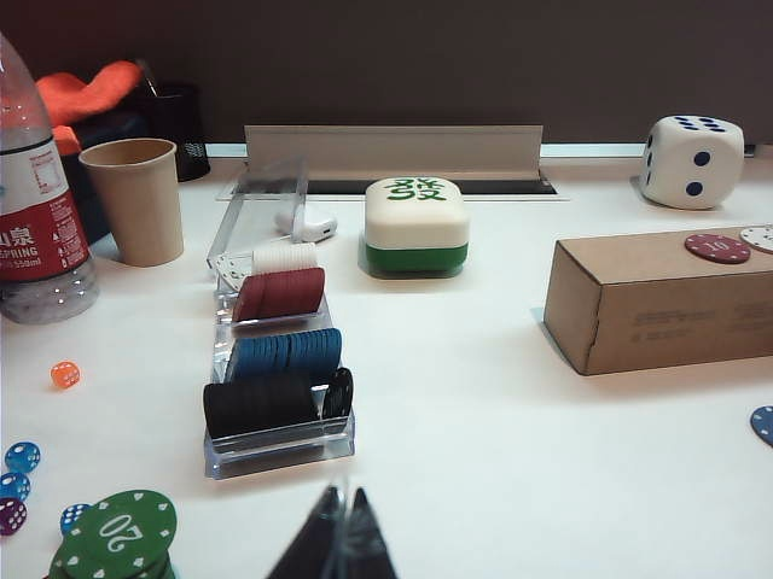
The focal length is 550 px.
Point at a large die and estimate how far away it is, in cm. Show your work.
Position in the image: (691, 159)
Opposite edges: (686, 208), (698, 116)
Apparent size = sqrt((698 - 686)^2 + (208 - 116)^2) = 93 px
Physical size: about 9.8 cm
Distance = focal length * physical size / apparent size = 550 * 9.8 / 93 = 58.0 cm
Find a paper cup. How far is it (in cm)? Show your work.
Position in the image: (134, 199)
Opposite edges: (127, 139), (136, 266)
Apparent size = sqrt((136 - 127)^2 + (266 - 139)^2) = 127 px
Physical size: about 10.9 cm
Distance = focal length * physical size / apparent size = 550 * 10.9 / 127 = 47.2 cm
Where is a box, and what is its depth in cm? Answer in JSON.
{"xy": [658, 303], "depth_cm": 33.3}
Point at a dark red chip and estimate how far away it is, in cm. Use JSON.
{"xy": [716, 247], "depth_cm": 35.6}
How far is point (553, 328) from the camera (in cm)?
38.3
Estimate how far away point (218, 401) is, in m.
0.274
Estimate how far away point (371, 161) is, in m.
0.690
